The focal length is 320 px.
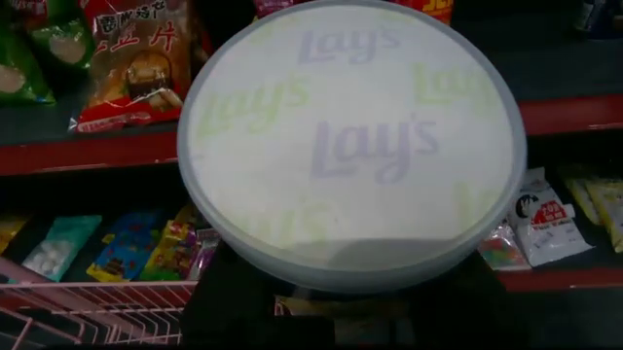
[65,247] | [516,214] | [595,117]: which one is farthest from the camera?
[65,247]

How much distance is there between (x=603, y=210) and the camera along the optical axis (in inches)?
28.26

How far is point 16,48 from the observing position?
52.1cm

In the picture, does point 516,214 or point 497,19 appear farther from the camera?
point 516,214

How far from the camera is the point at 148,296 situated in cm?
49.9

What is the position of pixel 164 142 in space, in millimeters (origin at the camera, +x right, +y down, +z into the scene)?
(-196, -53, 419)

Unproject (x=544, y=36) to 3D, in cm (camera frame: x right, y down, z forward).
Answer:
(37.3, -23.5, 50.7)

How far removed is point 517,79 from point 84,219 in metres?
1.062

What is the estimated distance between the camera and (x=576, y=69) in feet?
1.384

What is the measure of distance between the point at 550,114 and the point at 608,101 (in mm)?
63

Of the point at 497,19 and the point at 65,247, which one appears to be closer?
the point at 497,19

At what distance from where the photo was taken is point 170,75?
431mm

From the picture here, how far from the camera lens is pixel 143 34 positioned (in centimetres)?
44.7

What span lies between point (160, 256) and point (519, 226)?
0.818 m

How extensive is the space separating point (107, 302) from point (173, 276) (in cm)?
16.8

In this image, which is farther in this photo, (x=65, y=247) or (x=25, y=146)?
(x=65, y=247)

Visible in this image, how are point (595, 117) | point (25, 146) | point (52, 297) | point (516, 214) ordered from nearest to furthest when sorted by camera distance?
point (595, 117) → point (25, 146) → point (52, 297) → point (516, 214)

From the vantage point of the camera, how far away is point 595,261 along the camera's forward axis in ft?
2.163

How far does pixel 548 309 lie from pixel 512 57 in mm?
889

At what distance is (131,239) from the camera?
79.3cm

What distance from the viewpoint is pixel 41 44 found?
1.828 feet

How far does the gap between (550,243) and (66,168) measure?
2.939 feet

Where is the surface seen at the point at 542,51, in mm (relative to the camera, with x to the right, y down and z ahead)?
(343, -196, 470)
